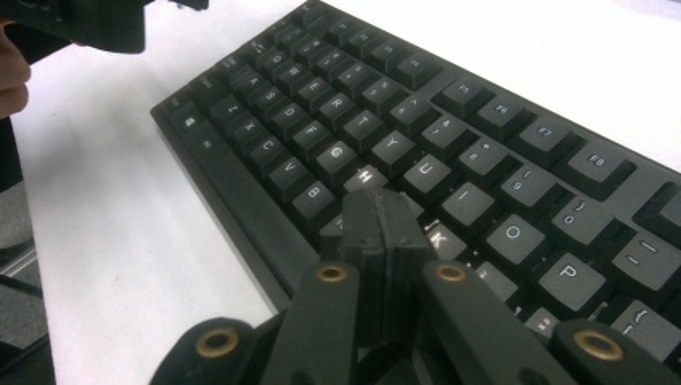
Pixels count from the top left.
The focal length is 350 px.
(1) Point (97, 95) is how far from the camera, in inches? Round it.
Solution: roughly 10 in
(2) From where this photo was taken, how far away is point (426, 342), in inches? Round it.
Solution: roughly 3 in
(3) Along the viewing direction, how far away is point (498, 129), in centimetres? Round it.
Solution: roughly 13 cm
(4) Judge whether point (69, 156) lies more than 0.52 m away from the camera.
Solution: no
